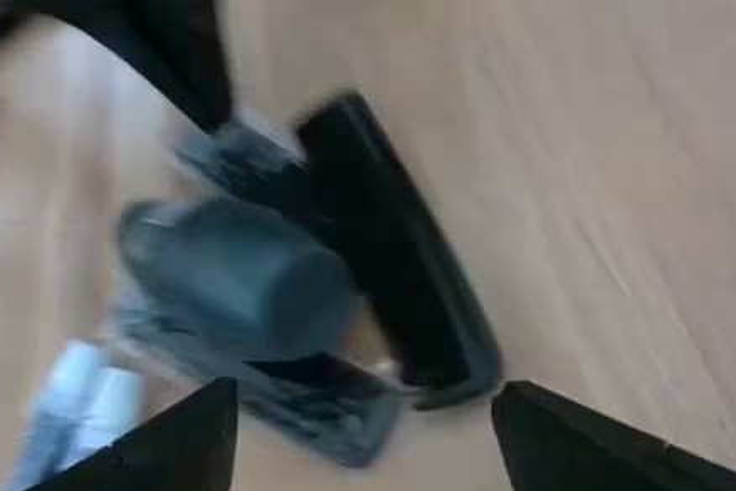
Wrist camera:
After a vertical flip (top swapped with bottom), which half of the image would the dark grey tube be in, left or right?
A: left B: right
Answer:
A: left
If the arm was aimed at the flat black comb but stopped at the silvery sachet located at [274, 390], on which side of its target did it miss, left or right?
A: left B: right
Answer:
A: left
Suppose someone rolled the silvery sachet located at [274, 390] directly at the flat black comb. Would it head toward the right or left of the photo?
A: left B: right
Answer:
B: right
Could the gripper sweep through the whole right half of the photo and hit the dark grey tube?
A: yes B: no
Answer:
B: no
